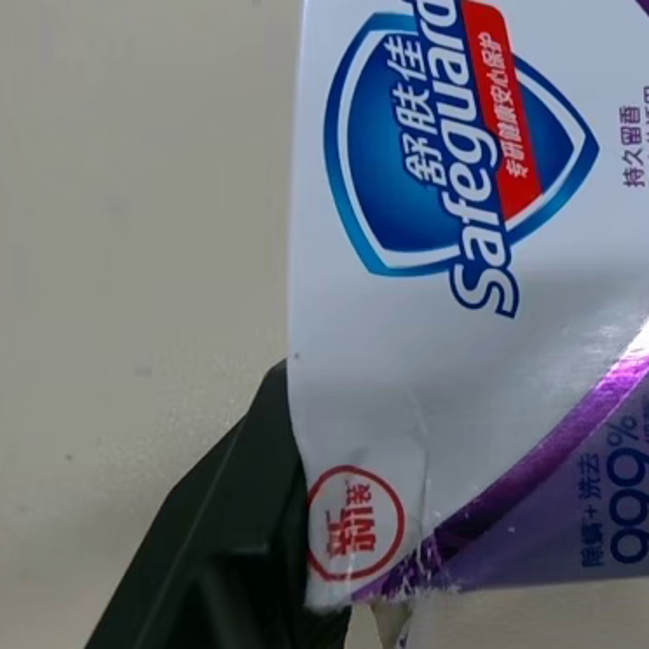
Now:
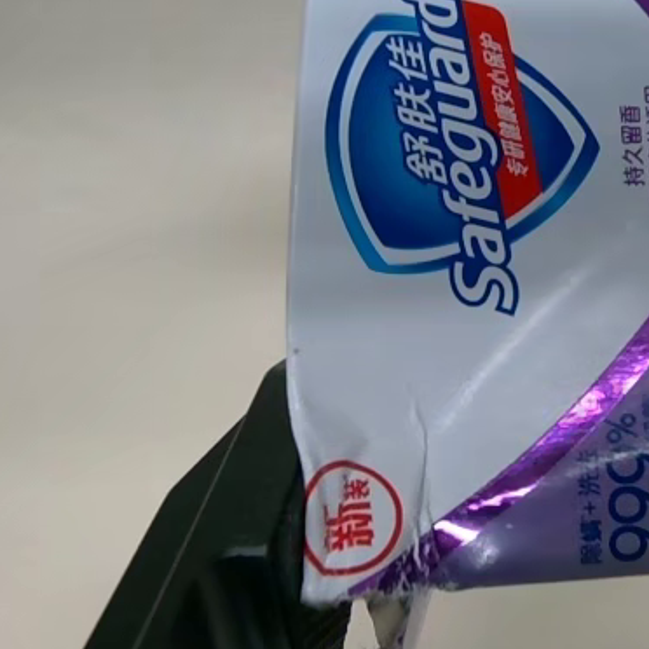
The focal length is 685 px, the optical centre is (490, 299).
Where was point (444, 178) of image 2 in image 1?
moved
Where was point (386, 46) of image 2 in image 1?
moved
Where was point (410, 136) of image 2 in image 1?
moved
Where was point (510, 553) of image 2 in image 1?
moved
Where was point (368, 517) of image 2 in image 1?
moved
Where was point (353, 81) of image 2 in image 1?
moved
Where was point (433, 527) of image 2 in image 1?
moved
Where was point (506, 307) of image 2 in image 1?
moved
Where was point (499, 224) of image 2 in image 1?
moved
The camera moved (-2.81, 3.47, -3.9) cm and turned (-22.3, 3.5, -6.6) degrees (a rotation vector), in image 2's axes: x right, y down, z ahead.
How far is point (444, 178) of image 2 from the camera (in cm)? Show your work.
Same point in image 1: it moved, so can't triangulate
Depth ≈ 7.2 cm
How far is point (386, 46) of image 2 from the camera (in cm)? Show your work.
Same point in image 1: it moved, so can't triangulate
Depth ≈ 7.7 cm
